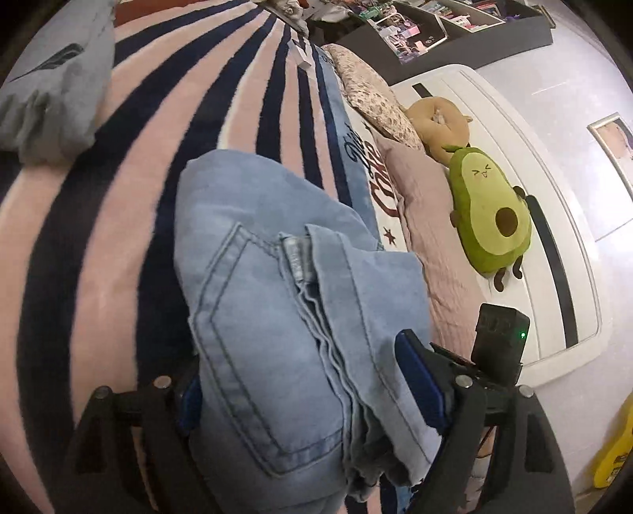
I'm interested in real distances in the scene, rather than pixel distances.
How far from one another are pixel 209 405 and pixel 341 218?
0.15 meters

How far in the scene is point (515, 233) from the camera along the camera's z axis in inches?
19.72

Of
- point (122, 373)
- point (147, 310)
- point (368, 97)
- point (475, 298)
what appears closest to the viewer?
point (122, 373)

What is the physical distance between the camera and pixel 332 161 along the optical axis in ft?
1.11

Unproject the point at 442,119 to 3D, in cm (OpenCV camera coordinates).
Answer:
(50.4, -57.9, 73.1)

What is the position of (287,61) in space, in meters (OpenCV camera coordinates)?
(-0.060, -0.455, 0.394)

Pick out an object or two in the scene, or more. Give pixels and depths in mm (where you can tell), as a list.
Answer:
- striped blanket [130,198]: 108 mm
- pants [284,285]: 109 mm
- avocado plush [490,210]: 510 mm
- grey garment [55,91]
- white headboard [514,131]

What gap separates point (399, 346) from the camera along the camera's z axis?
4.41 inches

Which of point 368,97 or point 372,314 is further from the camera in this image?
point 368,97

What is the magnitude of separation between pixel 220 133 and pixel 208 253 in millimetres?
155

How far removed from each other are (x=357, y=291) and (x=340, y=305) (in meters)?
0.01

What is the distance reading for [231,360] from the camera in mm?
78

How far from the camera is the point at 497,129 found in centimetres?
65.8

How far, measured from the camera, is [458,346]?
13.34 inches

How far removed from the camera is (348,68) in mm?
654

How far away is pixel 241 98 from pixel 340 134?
0.762 ft

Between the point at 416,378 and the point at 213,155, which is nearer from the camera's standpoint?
the point at 416,378

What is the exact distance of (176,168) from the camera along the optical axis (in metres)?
0.14
